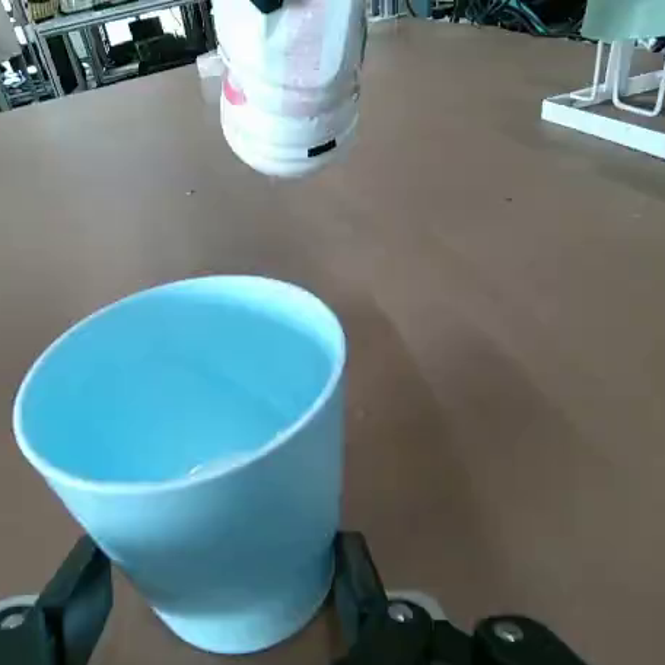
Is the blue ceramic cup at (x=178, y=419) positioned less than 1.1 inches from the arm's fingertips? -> Nope.
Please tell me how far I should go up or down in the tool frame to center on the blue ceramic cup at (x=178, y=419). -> 1.2 inches up.
